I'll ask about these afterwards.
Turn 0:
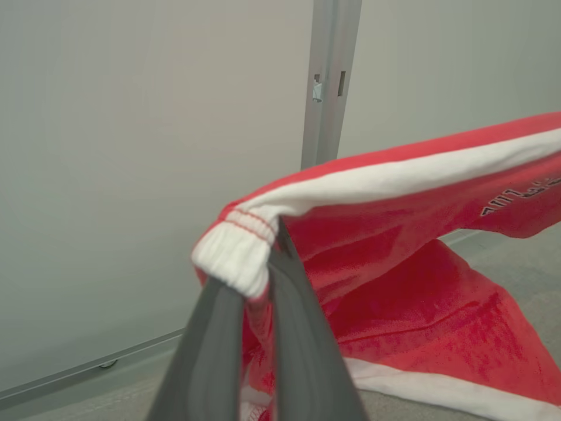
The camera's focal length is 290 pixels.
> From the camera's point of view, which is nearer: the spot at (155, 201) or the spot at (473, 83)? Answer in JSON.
{"value": "spot at (155, 201)"}
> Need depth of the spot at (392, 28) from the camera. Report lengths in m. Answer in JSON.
{"value_m": 0.380}
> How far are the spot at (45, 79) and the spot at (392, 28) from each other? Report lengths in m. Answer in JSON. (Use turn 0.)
{"value_m": 0.416}
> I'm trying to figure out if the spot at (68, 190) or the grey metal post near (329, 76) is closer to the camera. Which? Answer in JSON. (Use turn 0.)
{"value": "spot at (68, 190)"}
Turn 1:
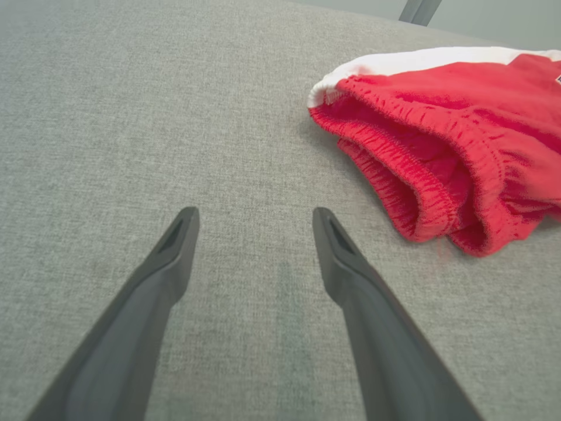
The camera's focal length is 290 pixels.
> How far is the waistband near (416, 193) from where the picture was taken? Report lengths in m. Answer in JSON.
{"value_m": 0.139}
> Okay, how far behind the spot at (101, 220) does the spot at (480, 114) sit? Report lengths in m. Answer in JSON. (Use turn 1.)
{"value_m": 0.046}
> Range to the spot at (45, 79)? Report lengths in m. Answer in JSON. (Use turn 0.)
{"value_m": 0.236}
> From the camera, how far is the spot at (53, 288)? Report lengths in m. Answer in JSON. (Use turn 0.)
{"value_m": 0.345}
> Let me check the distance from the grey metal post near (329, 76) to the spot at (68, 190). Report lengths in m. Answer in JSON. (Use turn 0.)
{"value_m": 0.350}
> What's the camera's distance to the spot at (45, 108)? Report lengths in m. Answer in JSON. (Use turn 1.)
{"value_m": 0.156}
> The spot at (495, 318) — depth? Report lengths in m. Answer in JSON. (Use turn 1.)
{"value_m": 0.145}
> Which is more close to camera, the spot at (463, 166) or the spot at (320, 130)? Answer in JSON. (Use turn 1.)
{"value": "spot at (463, 166)"}
